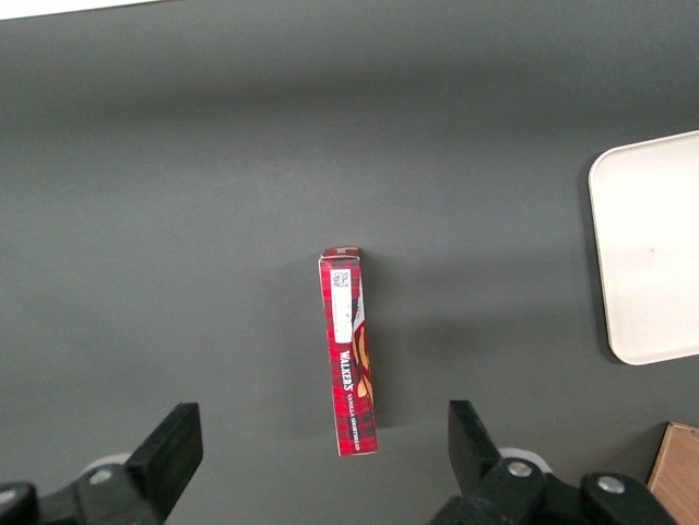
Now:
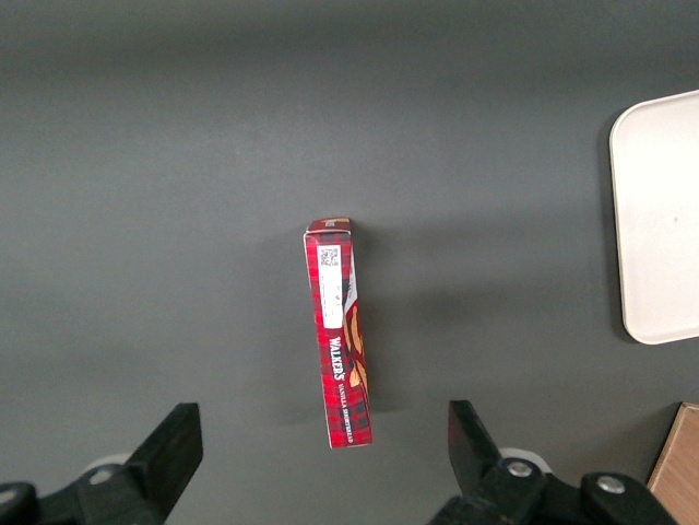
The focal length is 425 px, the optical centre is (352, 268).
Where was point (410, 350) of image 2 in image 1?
[413, 368]
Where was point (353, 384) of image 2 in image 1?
[360, 395]
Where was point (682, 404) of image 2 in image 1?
[669, 423]
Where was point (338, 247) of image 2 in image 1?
[348, 271]
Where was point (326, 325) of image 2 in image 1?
[336, 340]
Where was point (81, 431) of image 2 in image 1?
[107, 442]
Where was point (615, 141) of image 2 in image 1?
[593, 179]
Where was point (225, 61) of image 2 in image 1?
[252, 111]
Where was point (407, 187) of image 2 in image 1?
[410, 220]
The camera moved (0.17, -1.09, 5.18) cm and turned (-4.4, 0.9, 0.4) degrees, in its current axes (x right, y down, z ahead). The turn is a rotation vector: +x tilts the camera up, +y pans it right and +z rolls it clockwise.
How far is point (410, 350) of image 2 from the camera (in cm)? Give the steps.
Match in image 1: (413, 368)
Lens distortion: small
Without the rotation = (413, 368) rotated by (4.4, -0.9, -0.4) degrees = (406, 334)
Parallax in y = 334 - 350 = -16 px
Pixels from centre = 334 - 268 = 66 px
Depth = (focal length * move down - pixels from centre * move ahead) / parallax = (425 * (-1.09) - 66 * 5.18) / (-16) = (-463.25 - 341.88) / (-16) = -805.13 / (-16) = 50.3 cm
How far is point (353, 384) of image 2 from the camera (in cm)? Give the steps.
Match in image 1: (360, 395)
Lens distortion: small
Without the rotation = (360, 395) rotated by (4.4, -0.9, -0.4) degrees = (354, 360)
Parallax in y = 360 - 384 = -24 px
Pixels from centre = 360 - 268 = 92 px
Depth = (focal length * move down - pixels from centre * move ahead) / parallax = (425 * (-1.09) - 92 * 5.18) / (-24) = (-463.25 - 476.56) / (-24) = -939.81 / (-24) = 39.2 cm
